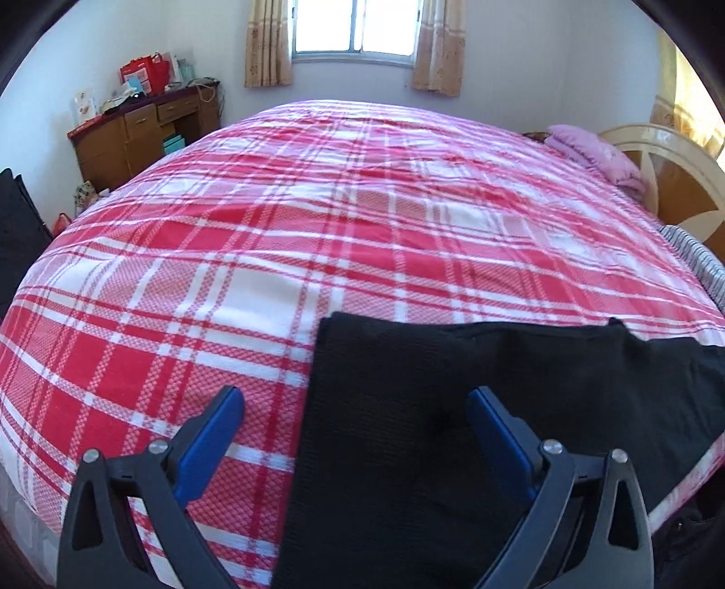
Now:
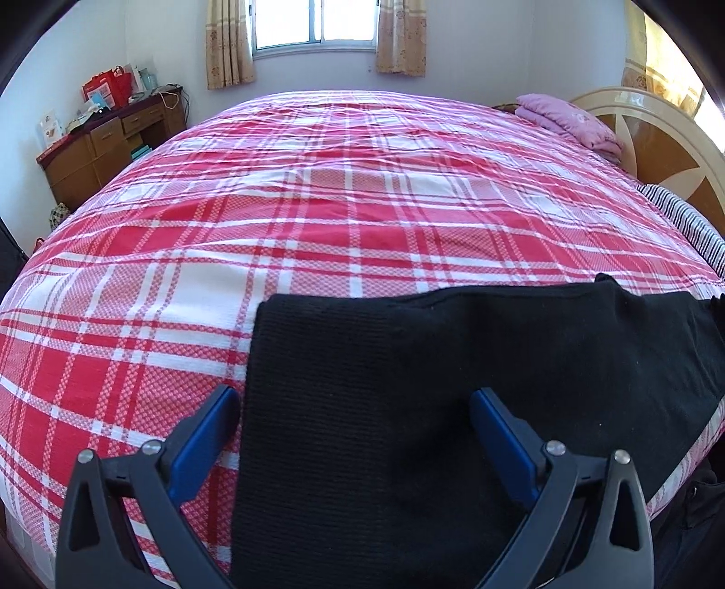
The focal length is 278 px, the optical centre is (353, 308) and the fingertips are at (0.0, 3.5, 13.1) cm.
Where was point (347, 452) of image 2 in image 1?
[395, 459]
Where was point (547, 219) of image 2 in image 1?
[569, 260]
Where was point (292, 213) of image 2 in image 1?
[340, 231]
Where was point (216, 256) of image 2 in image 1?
[270, 266]
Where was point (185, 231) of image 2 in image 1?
[233, 235]
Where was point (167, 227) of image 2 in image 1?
[215, 227]
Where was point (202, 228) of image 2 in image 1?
[251, 234]
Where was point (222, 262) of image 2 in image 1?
[277, 272]
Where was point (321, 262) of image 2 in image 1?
[370, 283]
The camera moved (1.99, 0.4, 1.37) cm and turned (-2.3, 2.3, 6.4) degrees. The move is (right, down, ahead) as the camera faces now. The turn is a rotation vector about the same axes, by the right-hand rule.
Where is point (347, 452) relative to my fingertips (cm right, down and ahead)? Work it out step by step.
In image 1: (395, 459)
Lens distortion: too large to triangulate
Depth ≈ 8.3 cm
Right of the camera ≈ -0.2 cm
Down from the camera ≈ 4.7 cm
Offset = (right, down, depth) - fingertips = (-0.2, 4.7, 8.3) - (0.0, 3.5, 13.1) = (-0.2, 1.2, -4.8) cm
Between the fingers? maybe
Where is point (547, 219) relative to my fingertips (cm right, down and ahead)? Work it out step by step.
In image 1: (569, 260)
Lens distortion: too large to triangulate
Depth ≈ 23.0 cm
Right of the camera ≈ 20.5 cm
Down from the camera ≈ -9.4 cm
Offset = (right, down, depth) - fingertips = (20.5, -9.4, 23.0) - (0.0, 3.5, 13.1) = (20.5, -12.9, 9.9) cm
Between the fingers? no
